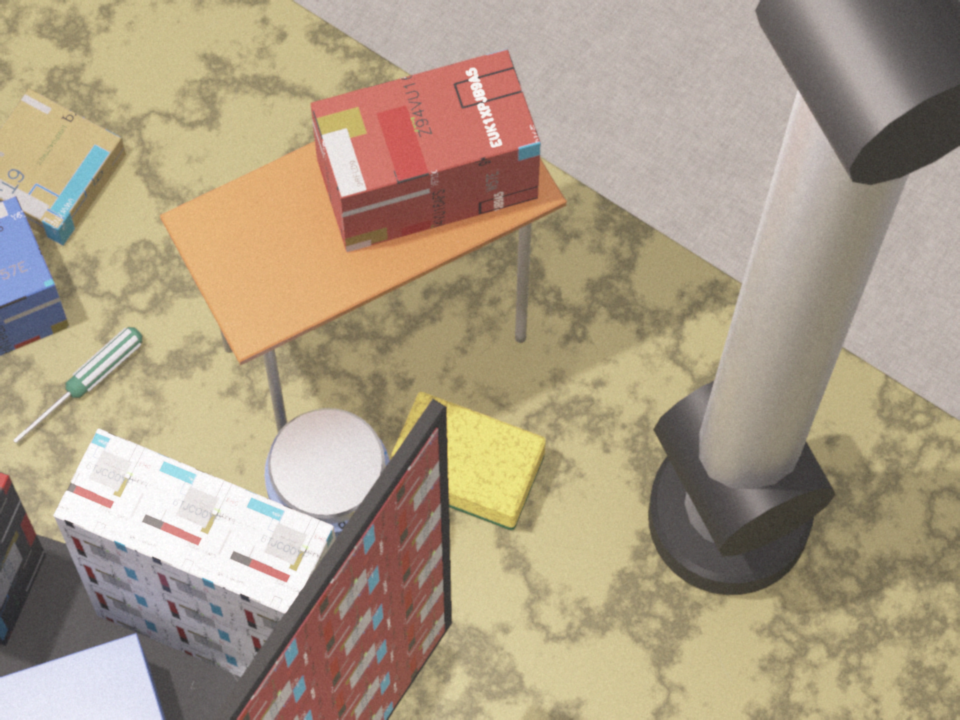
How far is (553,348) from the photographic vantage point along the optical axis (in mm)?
1901

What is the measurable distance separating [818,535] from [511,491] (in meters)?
0.204

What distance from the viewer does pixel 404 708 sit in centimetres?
181.1

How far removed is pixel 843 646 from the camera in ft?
5.992

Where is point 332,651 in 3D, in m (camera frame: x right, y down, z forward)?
(-0.073, 0.144, 1.402)

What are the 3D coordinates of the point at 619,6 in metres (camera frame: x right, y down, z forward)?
(0.148, -0.376, 3.029)

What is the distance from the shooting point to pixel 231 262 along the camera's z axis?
5.533 ft

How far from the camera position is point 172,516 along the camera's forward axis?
164.0cm

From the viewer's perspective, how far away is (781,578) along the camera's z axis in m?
1.838

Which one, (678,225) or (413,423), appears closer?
(413,423)

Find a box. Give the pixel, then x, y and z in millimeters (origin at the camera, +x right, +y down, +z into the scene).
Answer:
[185, 552], at (-169, 110, 1632)

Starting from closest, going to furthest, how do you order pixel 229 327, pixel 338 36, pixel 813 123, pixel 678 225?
pixel 813 123 < pixel 229 327 < pixel 338 36 < pixel 678 225

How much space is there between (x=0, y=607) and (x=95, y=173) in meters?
0.315

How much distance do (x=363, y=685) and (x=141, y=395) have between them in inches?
16.69

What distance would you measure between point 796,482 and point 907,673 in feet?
0.618

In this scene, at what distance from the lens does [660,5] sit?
303.0 cm

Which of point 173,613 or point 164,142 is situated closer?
point 173,613

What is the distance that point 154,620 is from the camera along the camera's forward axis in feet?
5.823
